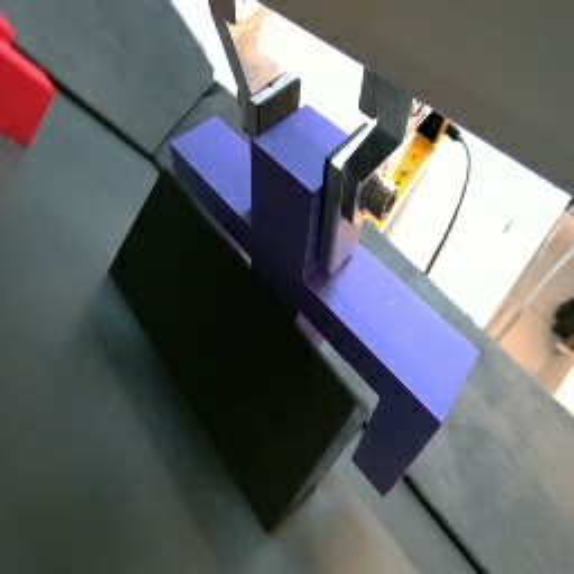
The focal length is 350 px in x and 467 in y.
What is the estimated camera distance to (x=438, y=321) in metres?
0.137

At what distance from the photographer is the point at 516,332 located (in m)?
4.491

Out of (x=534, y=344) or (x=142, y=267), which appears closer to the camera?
(x=142, y=267)

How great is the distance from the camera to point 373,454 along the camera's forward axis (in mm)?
151

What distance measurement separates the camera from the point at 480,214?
537mm

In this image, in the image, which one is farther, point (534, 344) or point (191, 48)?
point (534, 344)

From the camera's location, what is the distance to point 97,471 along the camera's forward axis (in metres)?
0.091

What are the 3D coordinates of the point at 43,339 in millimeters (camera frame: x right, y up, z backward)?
(-74, -12, -108)

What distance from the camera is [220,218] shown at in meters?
0.166

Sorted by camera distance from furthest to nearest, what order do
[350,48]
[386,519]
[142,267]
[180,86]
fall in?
[180,86], [386,519], [142,267], [350,48]

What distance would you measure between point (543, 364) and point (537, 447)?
5.085 meters

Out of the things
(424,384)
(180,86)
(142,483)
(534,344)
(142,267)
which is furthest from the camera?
(534,344)

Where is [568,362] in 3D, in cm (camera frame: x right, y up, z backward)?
(350.8, -66.4, -423.3)

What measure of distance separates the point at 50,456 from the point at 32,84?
174 millimetres

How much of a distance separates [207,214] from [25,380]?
0.273 ft

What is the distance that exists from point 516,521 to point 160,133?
1.769 ft

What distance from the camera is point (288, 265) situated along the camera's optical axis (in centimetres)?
13.9

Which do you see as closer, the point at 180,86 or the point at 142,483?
the point at 142,483

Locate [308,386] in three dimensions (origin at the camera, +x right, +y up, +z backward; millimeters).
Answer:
(10, -26, -127)

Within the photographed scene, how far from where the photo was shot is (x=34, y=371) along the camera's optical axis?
0.098 m

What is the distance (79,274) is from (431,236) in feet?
1.749

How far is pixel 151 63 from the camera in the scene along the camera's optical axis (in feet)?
1.601

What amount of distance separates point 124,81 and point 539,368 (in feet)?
17.410
